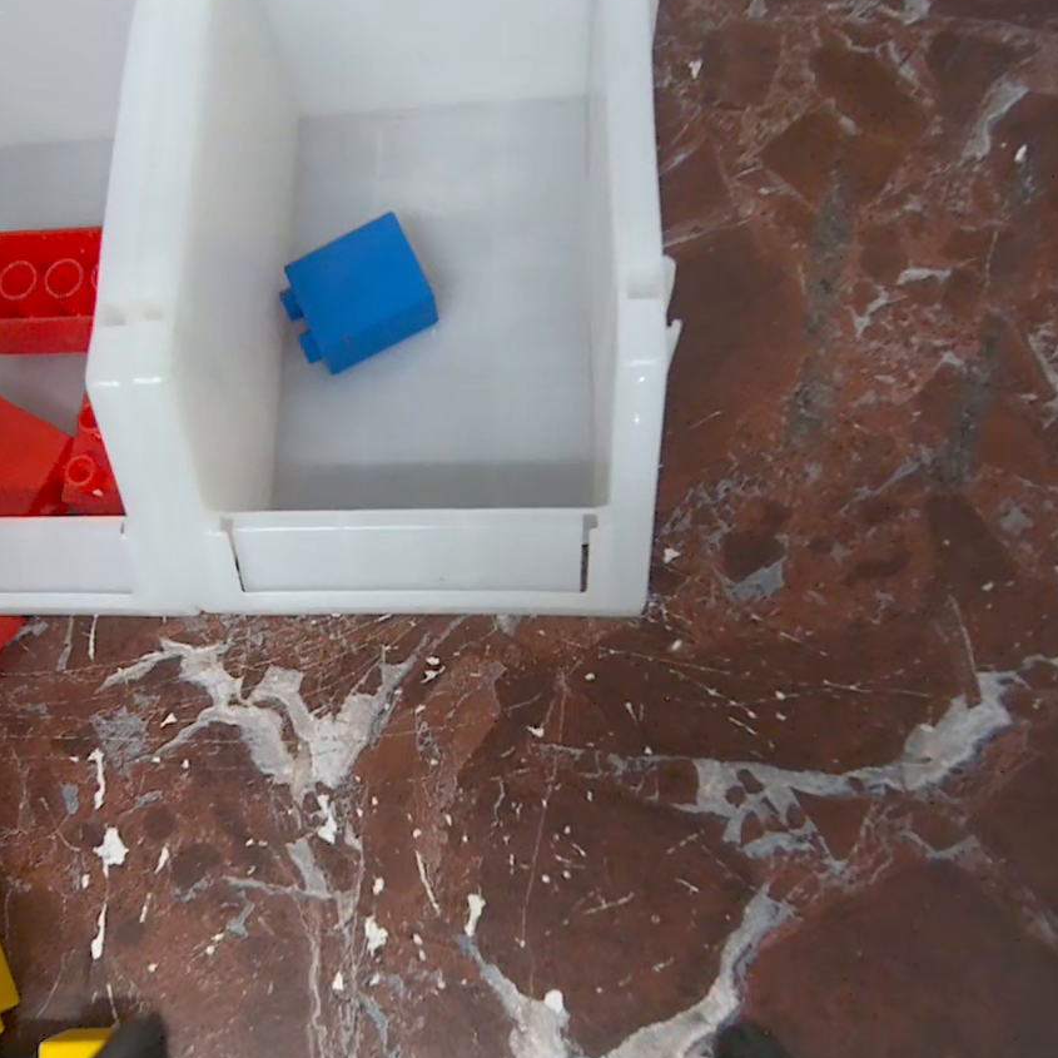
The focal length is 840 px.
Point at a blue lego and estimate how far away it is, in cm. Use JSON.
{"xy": [363, 298], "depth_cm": 26.1}
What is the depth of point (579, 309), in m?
0.27
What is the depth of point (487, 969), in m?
0.23
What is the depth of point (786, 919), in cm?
22.0
